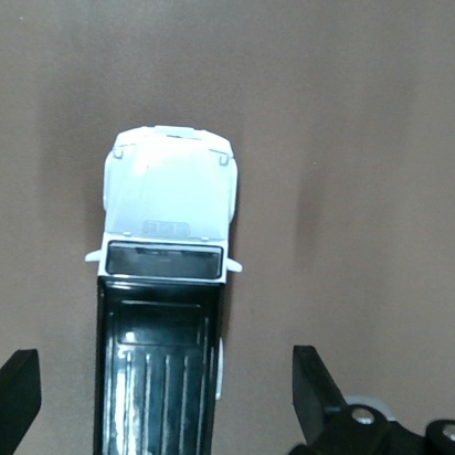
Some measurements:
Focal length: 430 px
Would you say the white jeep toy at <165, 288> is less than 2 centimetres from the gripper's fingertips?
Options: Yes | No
No
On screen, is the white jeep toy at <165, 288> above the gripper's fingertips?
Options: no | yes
yes
